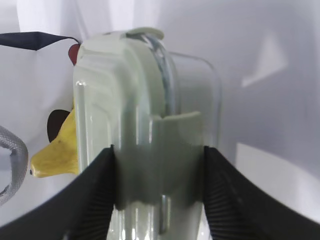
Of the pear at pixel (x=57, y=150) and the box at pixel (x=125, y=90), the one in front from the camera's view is the box.
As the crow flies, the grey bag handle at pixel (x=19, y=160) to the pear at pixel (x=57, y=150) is 5.4 centimeters.
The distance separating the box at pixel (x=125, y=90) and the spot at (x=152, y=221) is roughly 5.6 centimeters.
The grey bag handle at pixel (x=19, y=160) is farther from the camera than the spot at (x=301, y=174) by 13.5 centimeters.
